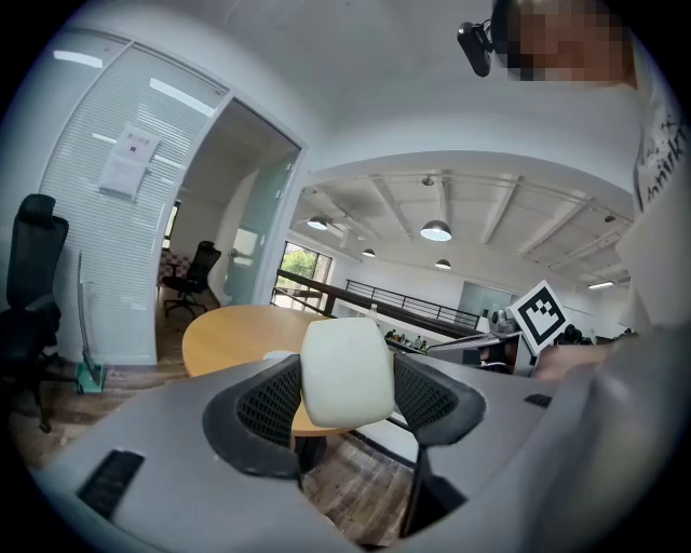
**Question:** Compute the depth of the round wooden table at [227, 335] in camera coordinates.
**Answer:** It's 54.9 cm away.

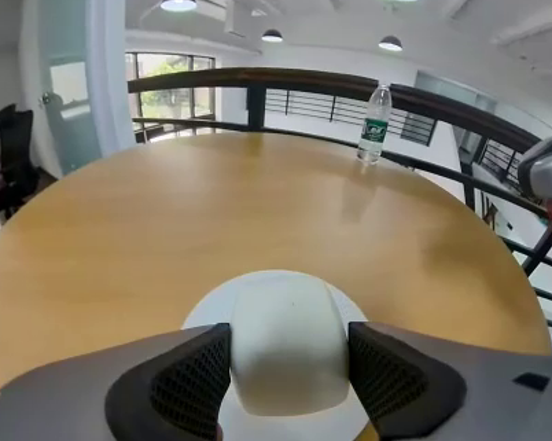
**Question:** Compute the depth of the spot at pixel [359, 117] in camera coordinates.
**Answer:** It's 514.8 cm away.

